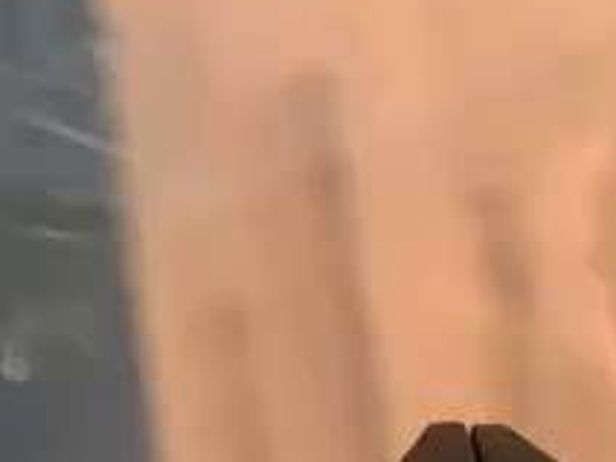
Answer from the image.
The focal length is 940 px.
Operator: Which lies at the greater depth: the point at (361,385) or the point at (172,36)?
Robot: the point at (172,36)
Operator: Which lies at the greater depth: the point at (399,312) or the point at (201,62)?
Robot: the point at (201,62)
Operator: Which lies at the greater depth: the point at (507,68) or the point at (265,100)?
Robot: the point at (265,100)
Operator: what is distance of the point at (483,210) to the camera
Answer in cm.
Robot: 28.5 cm
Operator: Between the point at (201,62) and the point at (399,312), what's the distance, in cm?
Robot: 11.7 cm
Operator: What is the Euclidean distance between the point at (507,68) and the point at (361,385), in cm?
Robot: 10.8 cm
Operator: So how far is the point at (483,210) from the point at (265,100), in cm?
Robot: 8.8 cm
